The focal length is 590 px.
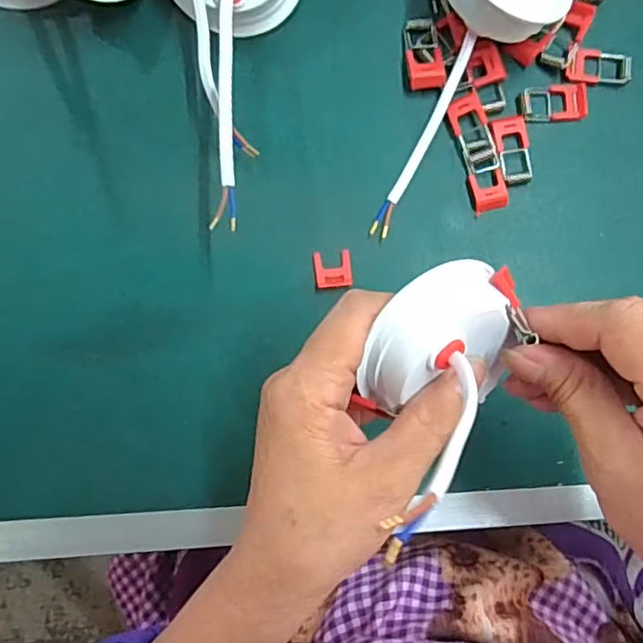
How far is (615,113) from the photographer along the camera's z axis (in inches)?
12.89

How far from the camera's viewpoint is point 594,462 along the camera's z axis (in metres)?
0.19

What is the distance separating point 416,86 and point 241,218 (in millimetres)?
115

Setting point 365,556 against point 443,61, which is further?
point 443,61

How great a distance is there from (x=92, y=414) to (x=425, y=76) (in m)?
0.24

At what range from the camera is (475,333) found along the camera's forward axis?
0.697 ft

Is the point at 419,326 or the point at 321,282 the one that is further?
the point at 321,282

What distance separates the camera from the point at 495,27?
312 millimetres

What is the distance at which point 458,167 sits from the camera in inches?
12.73

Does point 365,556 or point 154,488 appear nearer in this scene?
point 365,556

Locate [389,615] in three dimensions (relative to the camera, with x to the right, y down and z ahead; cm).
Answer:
(4.0, 16.7, 31.6)

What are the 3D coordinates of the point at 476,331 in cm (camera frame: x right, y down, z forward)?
(5.8, 0.5, 21.3)

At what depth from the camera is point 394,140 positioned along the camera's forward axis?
12.82 inches

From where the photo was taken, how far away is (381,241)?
0.32 metres

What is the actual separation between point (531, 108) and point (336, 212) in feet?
0.40

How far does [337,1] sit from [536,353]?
22.9 centimetres

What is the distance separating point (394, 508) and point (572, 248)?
0.645ft

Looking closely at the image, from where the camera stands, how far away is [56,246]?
12.96 inches

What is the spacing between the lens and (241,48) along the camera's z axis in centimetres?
33.3

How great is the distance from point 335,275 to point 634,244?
169mm

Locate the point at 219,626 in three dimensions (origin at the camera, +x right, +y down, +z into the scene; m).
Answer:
(-0.037, 0.115, 0.217)
